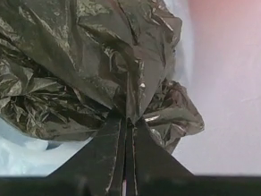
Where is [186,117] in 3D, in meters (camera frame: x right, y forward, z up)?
(0.023, 0.143, -0.008)

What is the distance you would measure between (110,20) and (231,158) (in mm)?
202

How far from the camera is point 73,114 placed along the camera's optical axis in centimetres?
14.0

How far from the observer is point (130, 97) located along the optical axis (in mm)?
124

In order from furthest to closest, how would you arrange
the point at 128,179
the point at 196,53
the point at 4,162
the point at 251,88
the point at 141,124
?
the point at 196,53
the point at 251,88
the point at 4,162
the point at 141,124
the point at 128,179

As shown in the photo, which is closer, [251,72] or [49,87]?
[49,87]

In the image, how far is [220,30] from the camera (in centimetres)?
37.0

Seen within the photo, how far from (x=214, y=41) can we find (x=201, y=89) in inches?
2.27

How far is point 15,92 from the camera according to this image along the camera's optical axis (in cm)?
14.4

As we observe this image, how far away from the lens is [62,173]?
83 mm

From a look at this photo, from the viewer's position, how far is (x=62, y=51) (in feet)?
0.435

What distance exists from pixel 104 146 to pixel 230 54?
10.70 inches

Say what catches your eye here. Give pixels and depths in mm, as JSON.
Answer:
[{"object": "trash bag", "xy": [45, 35], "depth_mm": 135}]

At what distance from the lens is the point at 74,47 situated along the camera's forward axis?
13.1cm

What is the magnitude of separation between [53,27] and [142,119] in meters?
0.049

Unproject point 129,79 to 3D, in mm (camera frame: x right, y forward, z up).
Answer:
(0, 124, 7)

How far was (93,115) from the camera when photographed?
0.453ft

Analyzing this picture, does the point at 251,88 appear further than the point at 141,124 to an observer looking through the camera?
Yes
